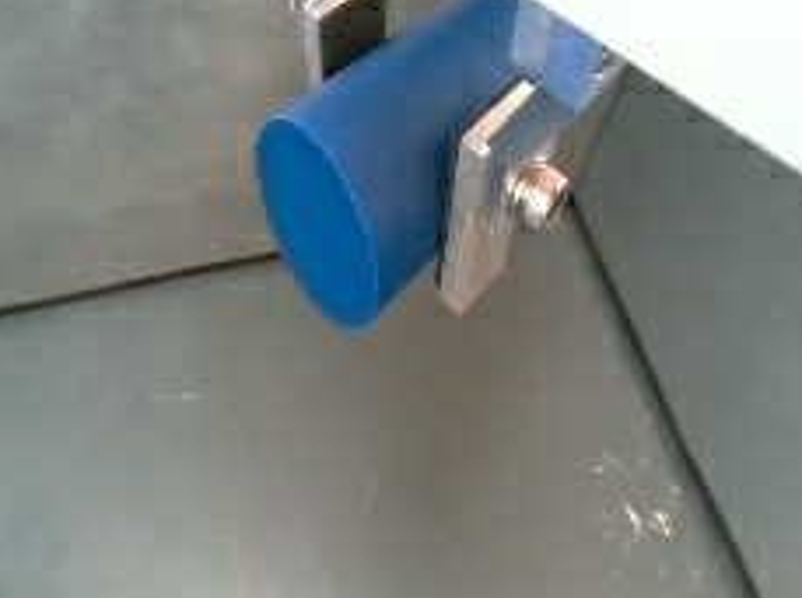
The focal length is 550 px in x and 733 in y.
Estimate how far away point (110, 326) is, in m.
0.343
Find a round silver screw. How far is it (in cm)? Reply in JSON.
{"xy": [537, 194], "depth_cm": 11.1}
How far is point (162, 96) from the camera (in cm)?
33.5
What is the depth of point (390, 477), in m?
0.300
